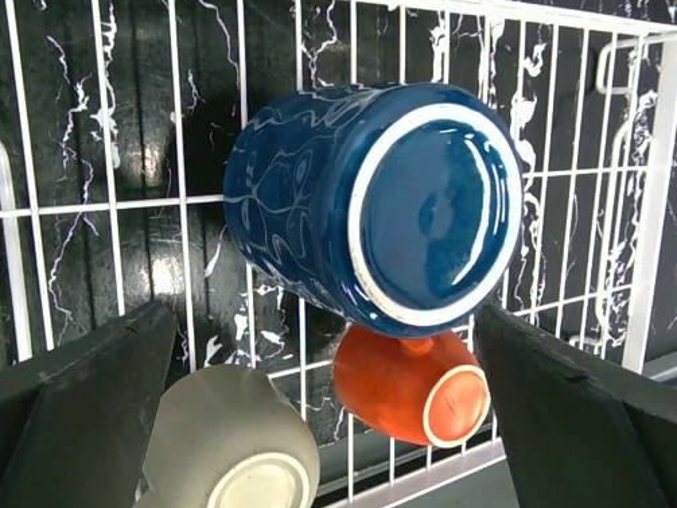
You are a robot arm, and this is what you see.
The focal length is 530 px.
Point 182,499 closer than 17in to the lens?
Yes
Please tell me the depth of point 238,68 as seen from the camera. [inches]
9.9in, roughly.
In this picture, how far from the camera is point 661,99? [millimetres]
Approximately 345mm.
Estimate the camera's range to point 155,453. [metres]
0.201m.
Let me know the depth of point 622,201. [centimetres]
39.6cm, roughly.
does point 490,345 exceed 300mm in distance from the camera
No
